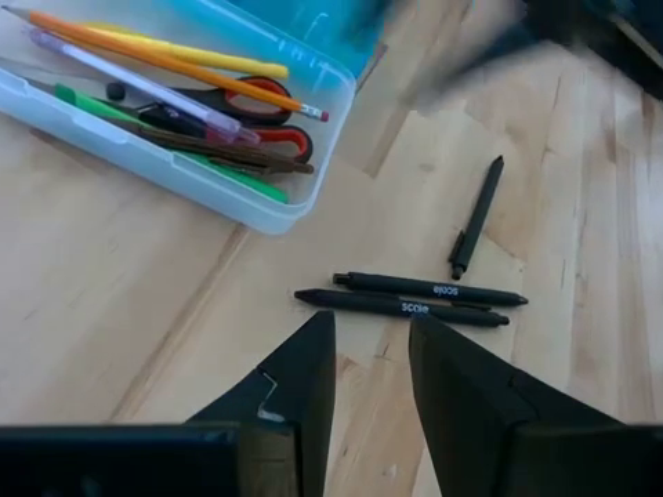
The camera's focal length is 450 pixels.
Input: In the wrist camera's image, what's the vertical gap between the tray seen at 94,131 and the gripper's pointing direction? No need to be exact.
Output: 0.04 m up
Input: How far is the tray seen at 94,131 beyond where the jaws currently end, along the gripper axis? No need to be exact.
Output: 0.12 m
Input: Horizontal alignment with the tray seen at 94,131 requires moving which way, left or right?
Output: left
